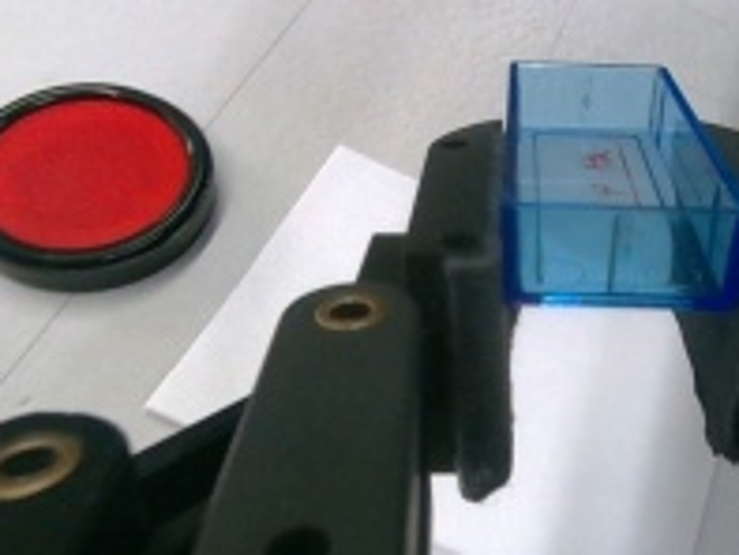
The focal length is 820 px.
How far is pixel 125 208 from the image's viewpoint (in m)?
0.25

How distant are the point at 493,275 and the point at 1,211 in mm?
199

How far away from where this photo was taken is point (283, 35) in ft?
1.01

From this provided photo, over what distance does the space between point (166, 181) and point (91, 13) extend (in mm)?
91

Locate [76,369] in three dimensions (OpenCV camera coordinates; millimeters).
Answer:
(-75, 24, 235)

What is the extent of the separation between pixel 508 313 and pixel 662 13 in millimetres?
293

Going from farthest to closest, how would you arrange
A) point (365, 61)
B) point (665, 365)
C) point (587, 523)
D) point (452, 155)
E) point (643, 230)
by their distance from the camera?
point (365, 61), point (665, 365), point (587, 523), point (452, 155), point (643, 230)

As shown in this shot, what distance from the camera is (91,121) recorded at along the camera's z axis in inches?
10.43

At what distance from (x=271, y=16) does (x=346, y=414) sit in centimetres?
27.0

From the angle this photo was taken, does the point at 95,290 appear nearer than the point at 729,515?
No

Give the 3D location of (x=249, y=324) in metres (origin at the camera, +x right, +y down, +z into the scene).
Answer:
(-0.033, 0.013, 0.244)

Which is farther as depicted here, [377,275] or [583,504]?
[583,504]

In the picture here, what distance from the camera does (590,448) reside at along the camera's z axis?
8.89 inches

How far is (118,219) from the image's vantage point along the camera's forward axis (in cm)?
24.6

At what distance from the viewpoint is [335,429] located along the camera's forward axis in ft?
0.21

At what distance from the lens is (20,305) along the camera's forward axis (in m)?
0.24

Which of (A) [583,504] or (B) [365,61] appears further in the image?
(B) [365,61]

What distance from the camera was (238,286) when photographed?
0.821ft

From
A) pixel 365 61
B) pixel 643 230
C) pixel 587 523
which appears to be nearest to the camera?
pixel 643 230

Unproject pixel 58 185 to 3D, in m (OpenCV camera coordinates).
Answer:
(-0.086, -0.026, 0.252)

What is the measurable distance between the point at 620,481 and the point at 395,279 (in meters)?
0.15

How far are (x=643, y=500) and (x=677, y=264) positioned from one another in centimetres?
15.5

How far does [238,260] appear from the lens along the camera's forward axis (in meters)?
0.26
